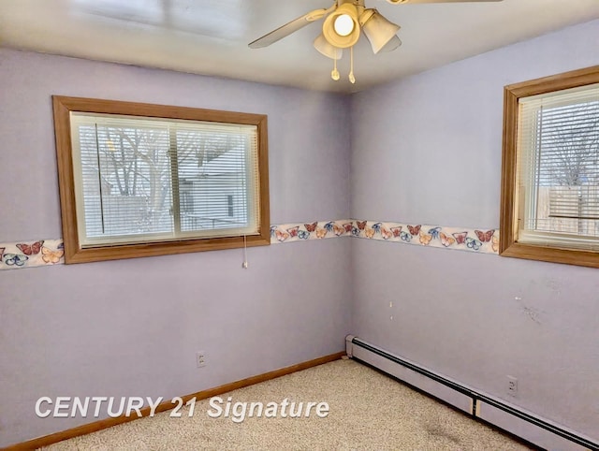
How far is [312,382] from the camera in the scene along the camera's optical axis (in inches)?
120

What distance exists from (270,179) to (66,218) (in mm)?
1404

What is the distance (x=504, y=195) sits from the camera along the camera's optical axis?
230 centimetres

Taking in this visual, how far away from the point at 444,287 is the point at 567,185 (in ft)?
3.27

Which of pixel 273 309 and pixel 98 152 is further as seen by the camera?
pixel 273 309

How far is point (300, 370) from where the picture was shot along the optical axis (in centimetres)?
325

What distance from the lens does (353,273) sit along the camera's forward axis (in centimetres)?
347

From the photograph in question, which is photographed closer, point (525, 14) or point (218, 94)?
point (525, 14)

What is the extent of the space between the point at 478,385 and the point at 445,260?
32.7 inches

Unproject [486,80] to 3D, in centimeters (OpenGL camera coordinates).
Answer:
(114, 88, -237)

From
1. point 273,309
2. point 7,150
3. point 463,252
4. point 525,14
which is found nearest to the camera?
point 525,14

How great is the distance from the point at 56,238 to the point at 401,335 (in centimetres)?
249

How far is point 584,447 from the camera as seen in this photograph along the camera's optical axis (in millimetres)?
1993

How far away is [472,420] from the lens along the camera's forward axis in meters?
2.49

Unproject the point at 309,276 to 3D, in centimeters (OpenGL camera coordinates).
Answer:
(8, -43, -328)

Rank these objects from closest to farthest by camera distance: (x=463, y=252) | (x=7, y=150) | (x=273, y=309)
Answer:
1. (x=7, y=150)
2. (x=463, y=252)
3. (x=273, y=309)

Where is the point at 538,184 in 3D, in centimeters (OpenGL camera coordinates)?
(136, 23, -220)

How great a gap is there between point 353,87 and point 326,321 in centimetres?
198

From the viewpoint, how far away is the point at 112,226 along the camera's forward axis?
8.20 feet

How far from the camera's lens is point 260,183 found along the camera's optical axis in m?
2.99

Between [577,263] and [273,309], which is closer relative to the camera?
[577,263]

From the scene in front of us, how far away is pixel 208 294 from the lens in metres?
2.82

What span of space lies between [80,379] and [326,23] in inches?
95.8
